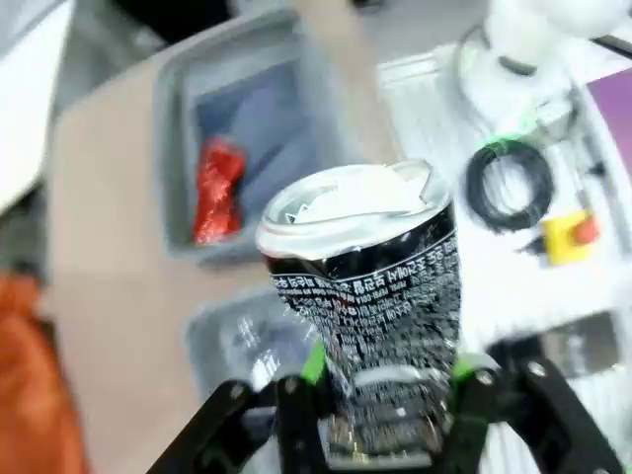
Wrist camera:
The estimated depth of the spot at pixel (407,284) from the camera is 3.6 inches.
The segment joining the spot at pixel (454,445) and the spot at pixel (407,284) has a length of 1.7 inches.
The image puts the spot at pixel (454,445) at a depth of 2.9 inches.
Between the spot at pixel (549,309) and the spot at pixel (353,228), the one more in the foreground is the spot at pixel (353,228).
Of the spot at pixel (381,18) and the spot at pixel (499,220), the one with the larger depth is the spot at pixel (381,18).
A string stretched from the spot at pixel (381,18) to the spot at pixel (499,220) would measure 45.9 inches.
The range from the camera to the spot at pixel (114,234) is 19.3 inches.
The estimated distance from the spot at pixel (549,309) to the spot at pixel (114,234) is 27.5 inches.
